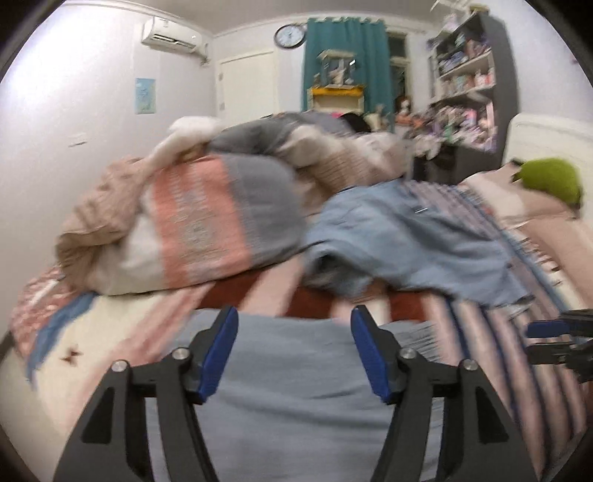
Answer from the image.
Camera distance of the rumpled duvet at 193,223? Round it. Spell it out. Thirty-seven centimetres.
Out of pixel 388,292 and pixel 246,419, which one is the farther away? Pixel 388,292.
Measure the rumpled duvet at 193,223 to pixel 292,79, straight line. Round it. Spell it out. Two hundred ninety-four centimetres.
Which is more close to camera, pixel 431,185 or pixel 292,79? Pixel 431,185.
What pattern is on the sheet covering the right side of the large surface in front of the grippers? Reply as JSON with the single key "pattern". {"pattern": "stripes"}
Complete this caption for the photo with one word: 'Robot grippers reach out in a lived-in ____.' Bedroom
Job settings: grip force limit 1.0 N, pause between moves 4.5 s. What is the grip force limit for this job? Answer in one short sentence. The grip force limit is 1.0 N.
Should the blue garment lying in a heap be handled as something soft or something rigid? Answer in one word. Soft
